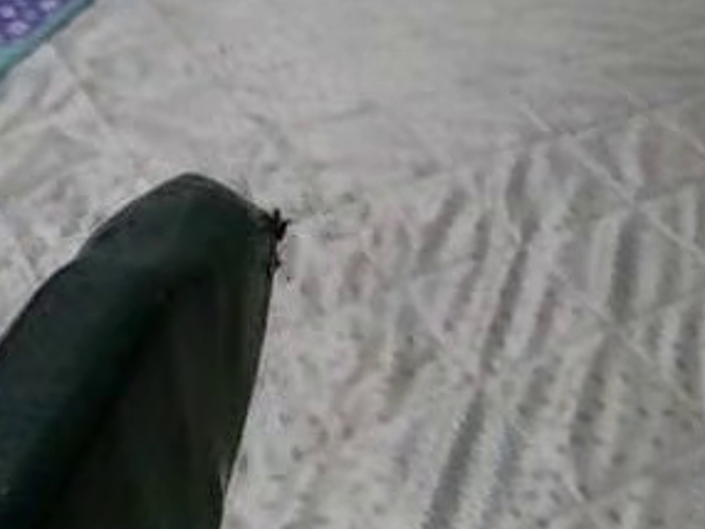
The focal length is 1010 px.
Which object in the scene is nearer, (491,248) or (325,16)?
(491,248)

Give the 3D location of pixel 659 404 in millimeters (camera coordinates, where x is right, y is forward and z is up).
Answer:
(173, 557, -80)

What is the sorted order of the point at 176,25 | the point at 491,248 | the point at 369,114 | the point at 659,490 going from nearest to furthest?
the point at 659,490, the point at 491,248, the point at 369,114, the point at 176,25

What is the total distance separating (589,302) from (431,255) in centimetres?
10.8

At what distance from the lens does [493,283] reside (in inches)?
25.01

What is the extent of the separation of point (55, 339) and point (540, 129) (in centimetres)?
71.5

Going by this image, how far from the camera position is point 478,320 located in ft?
2.008

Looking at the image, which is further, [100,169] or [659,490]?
[100,169]

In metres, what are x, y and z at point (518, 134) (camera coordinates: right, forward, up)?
(0.126, 0.754, 0.099)

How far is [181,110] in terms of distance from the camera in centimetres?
79.7

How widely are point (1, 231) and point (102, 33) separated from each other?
0.260m

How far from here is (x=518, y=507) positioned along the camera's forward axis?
1.688ft

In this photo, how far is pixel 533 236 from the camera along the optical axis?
668 millimetres

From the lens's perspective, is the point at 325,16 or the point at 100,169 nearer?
the point at 100,169

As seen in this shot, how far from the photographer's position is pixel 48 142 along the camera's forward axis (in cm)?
77.3

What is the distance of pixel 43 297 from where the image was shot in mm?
76

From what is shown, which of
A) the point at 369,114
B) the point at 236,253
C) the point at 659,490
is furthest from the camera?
the point at 369,114

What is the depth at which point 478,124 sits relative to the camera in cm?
76.7

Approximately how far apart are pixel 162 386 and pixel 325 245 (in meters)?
0.593

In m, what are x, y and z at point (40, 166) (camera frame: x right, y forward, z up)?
(-0.216, 0.749, 0.070)

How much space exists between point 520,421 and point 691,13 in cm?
51.8

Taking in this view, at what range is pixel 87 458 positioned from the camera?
67 mm

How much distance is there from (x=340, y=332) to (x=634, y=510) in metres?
0.201
